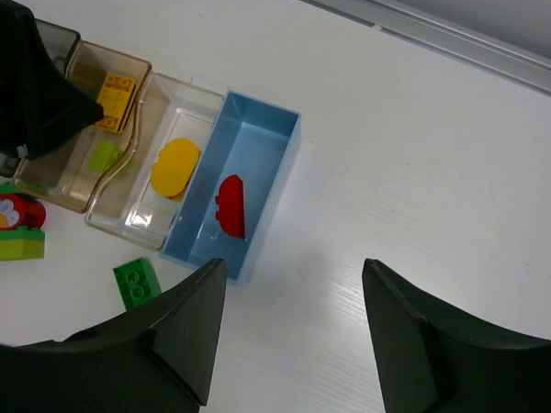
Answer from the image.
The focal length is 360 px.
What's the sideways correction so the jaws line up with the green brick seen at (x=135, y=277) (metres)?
left: 0.166
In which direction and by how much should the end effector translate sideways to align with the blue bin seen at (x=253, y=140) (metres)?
left: 0.047
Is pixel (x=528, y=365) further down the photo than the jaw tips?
yes
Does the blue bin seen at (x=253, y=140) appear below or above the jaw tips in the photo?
above
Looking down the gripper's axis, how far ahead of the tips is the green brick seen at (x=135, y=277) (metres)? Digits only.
0.113
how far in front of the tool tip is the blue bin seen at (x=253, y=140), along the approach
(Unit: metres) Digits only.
0.244
